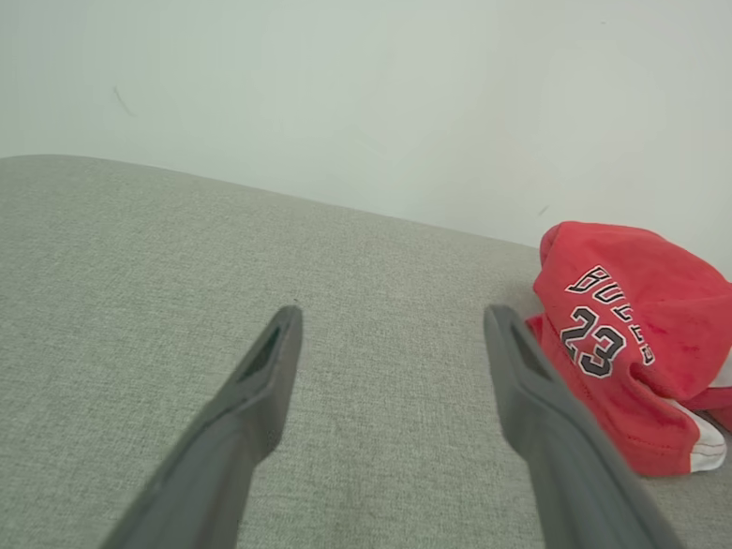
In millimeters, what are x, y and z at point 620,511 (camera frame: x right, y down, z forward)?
(33, 30, 56)

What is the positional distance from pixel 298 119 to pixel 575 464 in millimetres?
562

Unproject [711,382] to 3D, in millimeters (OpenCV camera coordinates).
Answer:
(181, 57, 229)

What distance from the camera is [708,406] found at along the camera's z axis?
238 millimetres

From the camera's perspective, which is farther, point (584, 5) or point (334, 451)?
point (584, 5)

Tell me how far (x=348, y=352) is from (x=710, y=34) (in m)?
0.60

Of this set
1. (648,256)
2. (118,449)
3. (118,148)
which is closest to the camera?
(118,449)

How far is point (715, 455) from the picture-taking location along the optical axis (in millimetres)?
213

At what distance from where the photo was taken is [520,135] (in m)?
0.57

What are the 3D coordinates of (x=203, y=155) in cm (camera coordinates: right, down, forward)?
(-20.6, -15.1, 58.8)

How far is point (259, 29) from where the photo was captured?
1.720 ft

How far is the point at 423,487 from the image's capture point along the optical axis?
0.623 feet

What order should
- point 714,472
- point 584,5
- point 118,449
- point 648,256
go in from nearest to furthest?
point 118,449, point 714,472, point 648,256, point 584,5

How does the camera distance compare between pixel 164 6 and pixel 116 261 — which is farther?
pixel 164 6

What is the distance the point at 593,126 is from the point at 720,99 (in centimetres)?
16.4

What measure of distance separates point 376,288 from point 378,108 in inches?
13.12

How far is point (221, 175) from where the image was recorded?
0.60 metres

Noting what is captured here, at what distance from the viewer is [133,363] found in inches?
8.47

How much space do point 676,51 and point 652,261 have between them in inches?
16.84

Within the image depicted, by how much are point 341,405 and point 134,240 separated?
18.4cm

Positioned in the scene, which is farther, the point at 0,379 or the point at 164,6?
the point at 164,6

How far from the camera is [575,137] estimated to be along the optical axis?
0.57 meters

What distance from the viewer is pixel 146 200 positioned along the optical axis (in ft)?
1.19
